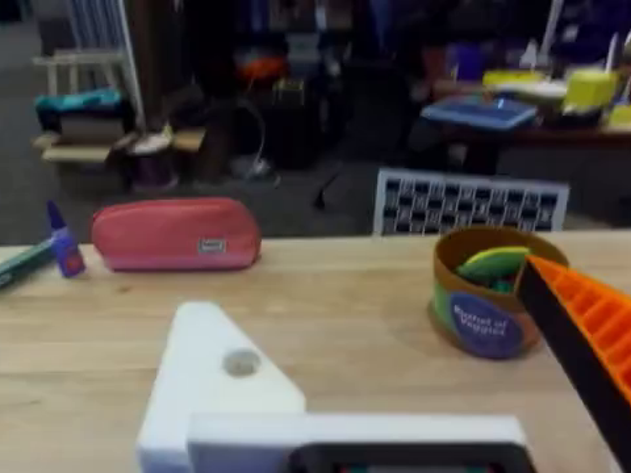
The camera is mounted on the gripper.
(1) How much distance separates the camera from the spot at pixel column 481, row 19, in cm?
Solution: roughly 353.8 centimetres
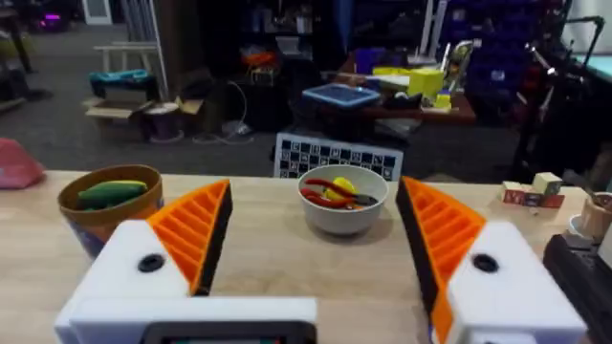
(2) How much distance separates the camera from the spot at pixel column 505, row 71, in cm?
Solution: roughly 350.2 centimetres
